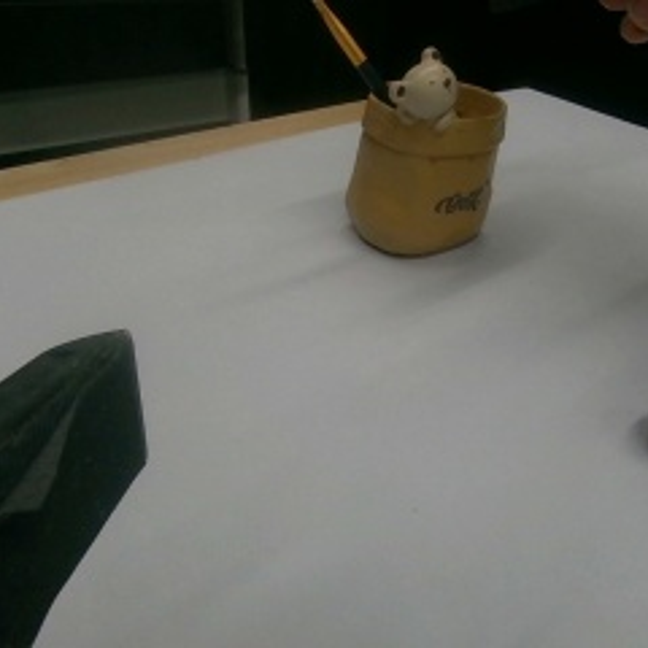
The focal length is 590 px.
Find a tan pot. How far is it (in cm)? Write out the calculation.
Position in the image: (425, 168)
Opposite edges: (361, 154), (490, 182)
Span in the image = √((490 − 361)² + (182 − 154)²) = 132 px
Physical span ≈ 7.3 cm
Distance from the camera = focal length × physical span ÷ span in the image = 590 × 7.3 ÷ 132 = 32.6 cm
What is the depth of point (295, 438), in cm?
22.1
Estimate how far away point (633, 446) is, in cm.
23.1
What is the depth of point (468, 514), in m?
0.200
